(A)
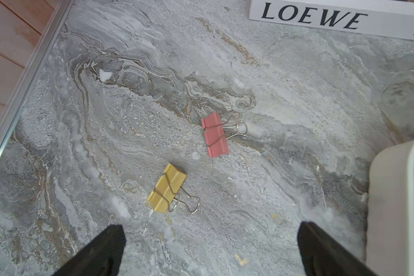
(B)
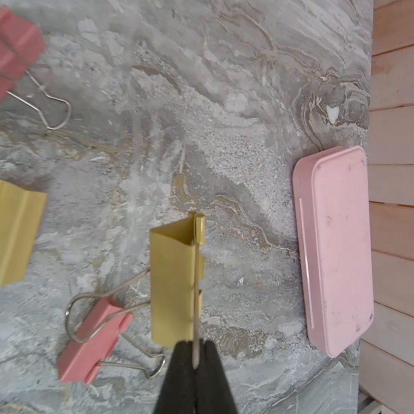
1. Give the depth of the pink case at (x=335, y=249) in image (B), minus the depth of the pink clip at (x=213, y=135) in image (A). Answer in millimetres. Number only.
56
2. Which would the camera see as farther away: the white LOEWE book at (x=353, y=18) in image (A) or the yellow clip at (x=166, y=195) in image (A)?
white LOEWE book
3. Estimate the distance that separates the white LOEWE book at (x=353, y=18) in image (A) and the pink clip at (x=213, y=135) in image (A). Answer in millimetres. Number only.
241
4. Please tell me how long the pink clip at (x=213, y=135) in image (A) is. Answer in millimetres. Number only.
50
